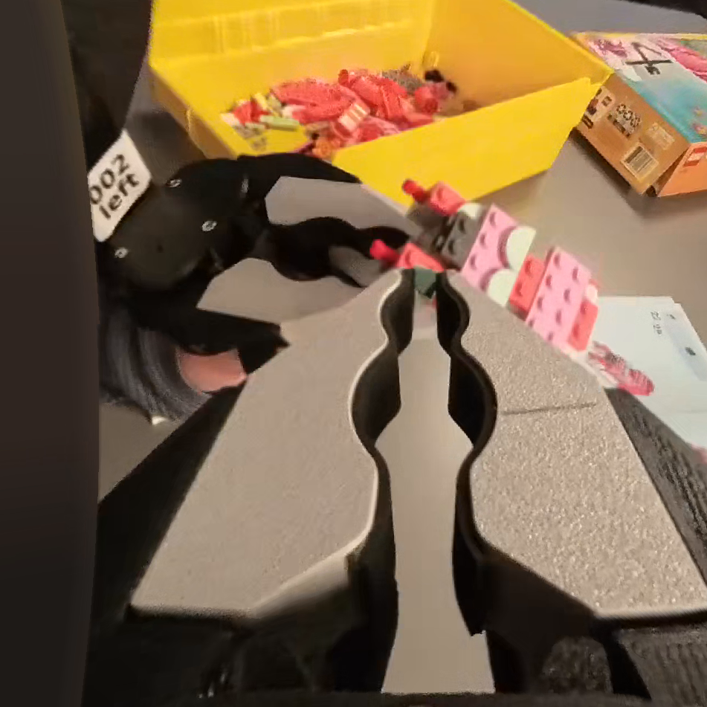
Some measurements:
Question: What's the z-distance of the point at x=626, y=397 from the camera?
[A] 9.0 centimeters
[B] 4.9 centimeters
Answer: [A] 9.0 centimeters

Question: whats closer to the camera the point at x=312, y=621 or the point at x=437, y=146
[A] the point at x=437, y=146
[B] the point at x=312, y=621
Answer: [B] the point at x=312, y=621

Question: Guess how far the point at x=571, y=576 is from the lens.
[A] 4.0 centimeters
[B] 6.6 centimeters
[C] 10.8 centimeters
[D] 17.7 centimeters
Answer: [B] 6.6 centimeters

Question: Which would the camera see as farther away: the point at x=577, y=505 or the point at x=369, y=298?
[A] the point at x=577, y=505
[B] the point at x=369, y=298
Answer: [B] the point at x=369, y=298

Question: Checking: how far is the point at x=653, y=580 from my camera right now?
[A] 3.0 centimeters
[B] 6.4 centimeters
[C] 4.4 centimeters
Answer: [B] 6.4 centimeters

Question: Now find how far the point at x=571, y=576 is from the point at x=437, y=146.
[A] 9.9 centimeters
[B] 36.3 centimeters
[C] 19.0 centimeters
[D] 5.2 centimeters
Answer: [B] 36.3 centimeters

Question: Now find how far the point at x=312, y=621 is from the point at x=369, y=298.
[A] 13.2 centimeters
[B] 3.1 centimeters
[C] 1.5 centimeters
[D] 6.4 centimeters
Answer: [D] 6.4 centimeters

